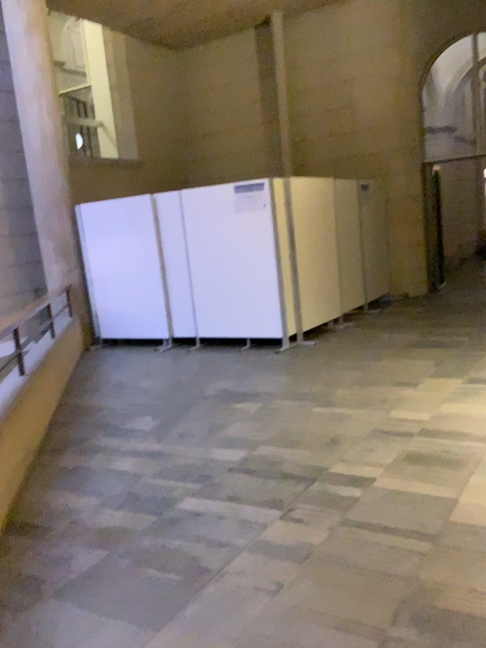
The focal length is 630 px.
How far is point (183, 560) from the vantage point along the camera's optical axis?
2.80m

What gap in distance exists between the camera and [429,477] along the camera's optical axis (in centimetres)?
342

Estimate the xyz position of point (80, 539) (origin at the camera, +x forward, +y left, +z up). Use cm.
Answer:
(310, 80, -106)

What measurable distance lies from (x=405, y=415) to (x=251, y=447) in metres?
1.15

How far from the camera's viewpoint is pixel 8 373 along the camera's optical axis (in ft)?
15.8

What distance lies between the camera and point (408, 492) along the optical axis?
3264 millimetres

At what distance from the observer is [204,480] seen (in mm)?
3707

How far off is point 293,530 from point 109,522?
977mm

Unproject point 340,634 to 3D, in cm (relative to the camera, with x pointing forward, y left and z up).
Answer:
(220, -34, -109)

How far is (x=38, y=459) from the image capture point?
437 cm

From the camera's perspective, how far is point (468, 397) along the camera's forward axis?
4.66 metres

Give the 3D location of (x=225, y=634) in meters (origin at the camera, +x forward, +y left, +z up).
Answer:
(2.26, 0.06, -1.12)

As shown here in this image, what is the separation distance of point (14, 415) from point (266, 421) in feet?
5.76

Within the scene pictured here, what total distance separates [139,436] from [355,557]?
2.34 meters

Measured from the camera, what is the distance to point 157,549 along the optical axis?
2932 millimetres

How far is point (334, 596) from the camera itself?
2.43m
